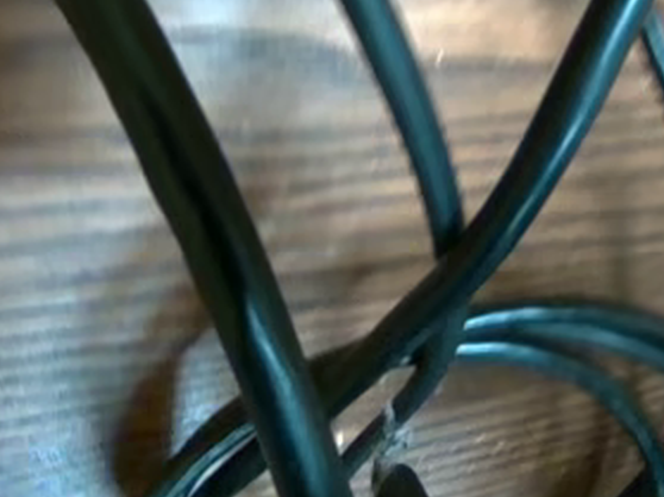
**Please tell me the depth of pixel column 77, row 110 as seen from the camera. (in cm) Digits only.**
11.3

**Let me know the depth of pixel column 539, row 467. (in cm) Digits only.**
17.6

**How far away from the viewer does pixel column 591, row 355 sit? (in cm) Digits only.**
16.7

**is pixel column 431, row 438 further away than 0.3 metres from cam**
no

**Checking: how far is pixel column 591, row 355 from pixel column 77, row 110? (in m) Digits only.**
0.116

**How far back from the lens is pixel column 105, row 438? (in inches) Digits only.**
5.3

